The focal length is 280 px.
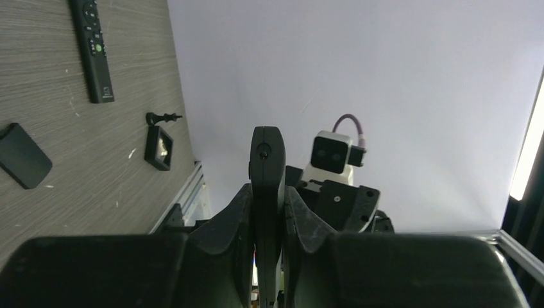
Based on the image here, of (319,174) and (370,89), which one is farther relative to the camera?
(370,89)

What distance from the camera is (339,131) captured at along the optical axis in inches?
30.54

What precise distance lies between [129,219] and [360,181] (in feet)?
2.064

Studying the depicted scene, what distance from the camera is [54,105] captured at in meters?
0.308

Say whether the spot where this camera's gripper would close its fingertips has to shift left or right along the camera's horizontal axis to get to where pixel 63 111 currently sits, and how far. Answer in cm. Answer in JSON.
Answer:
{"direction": "left", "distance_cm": 24.1}

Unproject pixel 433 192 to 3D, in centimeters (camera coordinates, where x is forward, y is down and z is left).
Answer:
(84.1, 11.6, -49.5)

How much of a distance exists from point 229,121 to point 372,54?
41.1cm

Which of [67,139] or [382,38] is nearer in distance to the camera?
[67,139]

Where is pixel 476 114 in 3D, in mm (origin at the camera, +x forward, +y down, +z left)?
(749, -110, -560)

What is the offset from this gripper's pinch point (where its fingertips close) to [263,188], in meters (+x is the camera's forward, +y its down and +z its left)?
(-0.044, -0.006, 0.000)

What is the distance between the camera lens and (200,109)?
0.753 metres

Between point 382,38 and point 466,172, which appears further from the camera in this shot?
point 466,172

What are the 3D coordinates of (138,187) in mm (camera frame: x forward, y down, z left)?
(477, 57, 230)

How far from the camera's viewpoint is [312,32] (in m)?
0.682

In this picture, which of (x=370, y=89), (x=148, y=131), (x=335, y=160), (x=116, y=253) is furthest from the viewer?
(x=370, y=89)

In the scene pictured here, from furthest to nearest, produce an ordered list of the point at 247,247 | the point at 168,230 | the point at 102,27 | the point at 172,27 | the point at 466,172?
the point at 466,172 → the point at 172,27 → the point at 168,230 → the point at 102,27 → the point at 247,247

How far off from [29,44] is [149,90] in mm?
247

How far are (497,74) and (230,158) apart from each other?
2.445ft

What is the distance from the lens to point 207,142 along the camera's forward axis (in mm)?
790

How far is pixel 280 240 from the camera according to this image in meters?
0.122

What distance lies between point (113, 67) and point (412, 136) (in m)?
0.735

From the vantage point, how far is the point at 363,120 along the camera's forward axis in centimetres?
76.1

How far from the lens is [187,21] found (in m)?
0.673

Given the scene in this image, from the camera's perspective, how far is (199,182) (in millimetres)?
792

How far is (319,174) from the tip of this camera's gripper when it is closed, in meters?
0.190

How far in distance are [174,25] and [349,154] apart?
574 mm

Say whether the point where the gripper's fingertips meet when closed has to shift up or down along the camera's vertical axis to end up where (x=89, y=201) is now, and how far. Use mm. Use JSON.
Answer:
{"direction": "down", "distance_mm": 43}
